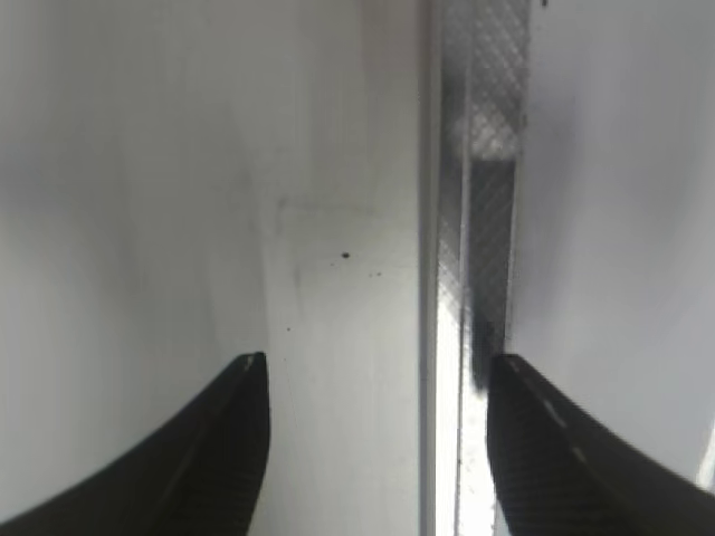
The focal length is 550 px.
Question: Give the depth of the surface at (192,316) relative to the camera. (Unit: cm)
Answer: 13cm.

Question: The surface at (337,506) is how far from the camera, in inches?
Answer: 6in.

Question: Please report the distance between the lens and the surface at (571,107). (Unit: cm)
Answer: 11cm.

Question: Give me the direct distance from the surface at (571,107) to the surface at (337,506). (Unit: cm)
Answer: 12cm.

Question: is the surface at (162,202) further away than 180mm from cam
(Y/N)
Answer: N.

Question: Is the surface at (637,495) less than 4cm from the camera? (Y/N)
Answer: N.

